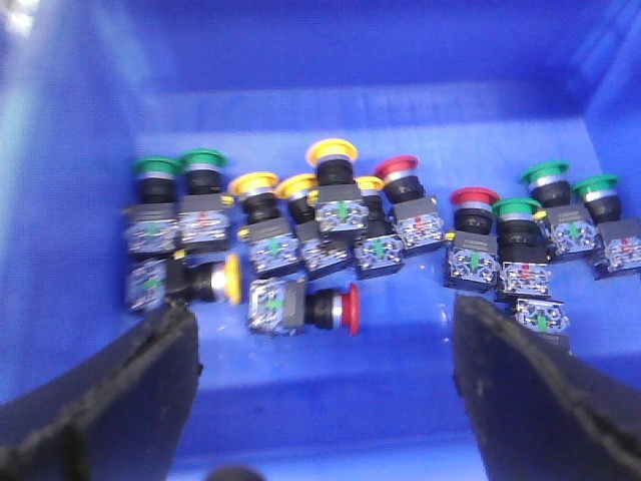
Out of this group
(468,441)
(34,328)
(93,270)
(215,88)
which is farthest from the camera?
(215,88)

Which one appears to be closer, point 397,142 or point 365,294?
point 365,294

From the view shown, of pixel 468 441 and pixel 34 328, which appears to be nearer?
pixel 34 328

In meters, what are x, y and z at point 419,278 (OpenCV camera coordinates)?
(0.076, 0.045, 0.386)

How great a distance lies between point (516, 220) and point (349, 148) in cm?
13.7

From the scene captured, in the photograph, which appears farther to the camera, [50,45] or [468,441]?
[468,441]

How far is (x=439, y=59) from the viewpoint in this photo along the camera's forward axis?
42.5 cm

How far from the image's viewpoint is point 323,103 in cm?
44.1

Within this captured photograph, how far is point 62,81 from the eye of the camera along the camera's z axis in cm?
27.9

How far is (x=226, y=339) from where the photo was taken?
0.358m

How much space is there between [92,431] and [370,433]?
12.47 inches

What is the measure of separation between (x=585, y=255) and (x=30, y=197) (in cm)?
37.2

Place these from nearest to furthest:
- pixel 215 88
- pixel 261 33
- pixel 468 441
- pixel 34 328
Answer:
pixel 34 328 < pixel 468 441 < pixel 261 33 < pixel 215 88

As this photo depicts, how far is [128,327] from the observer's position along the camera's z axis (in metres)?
0.345

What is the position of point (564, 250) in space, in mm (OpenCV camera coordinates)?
(181, 22, 370)

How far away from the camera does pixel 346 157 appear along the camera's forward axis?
14.36 inches

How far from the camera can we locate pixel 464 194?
0.386 meters

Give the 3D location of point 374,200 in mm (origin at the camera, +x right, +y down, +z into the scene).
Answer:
(40, -15, 377)

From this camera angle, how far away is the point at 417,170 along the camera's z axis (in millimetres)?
418

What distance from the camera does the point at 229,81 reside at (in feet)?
1.393

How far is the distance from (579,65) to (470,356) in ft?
1.384

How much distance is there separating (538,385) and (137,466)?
0.217 feet

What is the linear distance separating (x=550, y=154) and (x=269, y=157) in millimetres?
244
